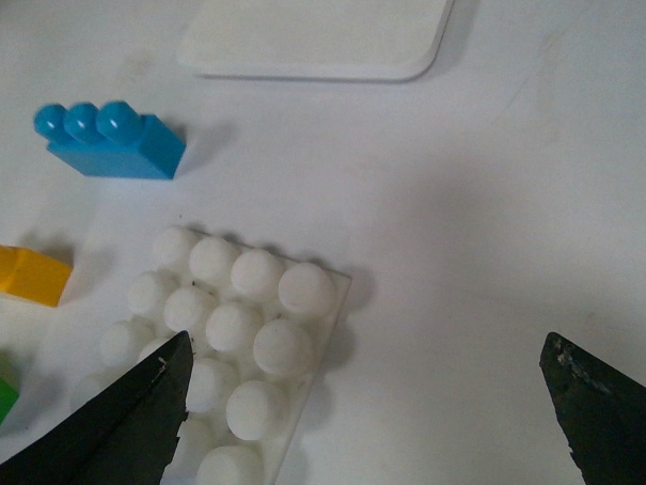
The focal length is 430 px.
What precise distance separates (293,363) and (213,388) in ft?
0.137

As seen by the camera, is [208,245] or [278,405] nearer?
[278,405]

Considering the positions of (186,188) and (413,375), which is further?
(186,188)

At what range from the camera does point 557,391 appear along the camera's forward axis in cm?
9.1

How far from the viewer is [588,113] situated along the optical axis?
22.3 centimetres

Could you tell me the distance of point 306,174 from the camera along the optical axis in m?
0.270

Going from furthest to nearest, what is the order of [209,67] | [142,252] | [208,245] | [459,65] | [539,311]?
[209,67], [142,252], [459,65], [208,245], [539,311]

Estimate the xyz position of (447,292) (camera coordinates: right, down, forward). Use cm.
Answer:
(6.2, 2.5, 21.1)

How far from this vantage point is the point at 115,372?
0.229 meters

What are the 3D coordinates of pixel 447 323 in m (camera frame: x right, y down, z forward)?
(0.060, 0.039, 0.205)

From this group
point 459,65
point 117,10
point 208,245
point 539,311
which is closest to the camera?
point 539,311

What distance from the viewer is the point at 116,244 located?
0.996ft

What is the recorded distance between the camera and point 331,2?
0.979ft

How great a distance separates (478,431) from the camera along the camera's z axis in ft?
0.597

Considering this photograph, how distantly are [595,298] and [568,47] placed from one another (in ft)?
0.490

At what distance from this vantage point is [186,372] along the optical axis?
97 mm

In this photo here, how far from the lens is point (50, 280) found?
0.294m

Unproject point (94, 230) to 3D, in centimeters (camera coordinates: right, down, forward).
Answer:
(-17.2, -0.9, 31.8)

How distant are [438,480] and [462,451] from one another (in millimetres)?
16

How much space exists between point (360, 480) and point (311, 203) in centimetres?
15.1

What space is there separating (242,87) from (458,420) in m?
0.271

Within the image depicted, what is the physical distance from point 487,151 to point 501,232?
5.0 centimetres

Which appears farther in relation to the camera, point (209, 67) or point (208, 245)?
point (209, 67)
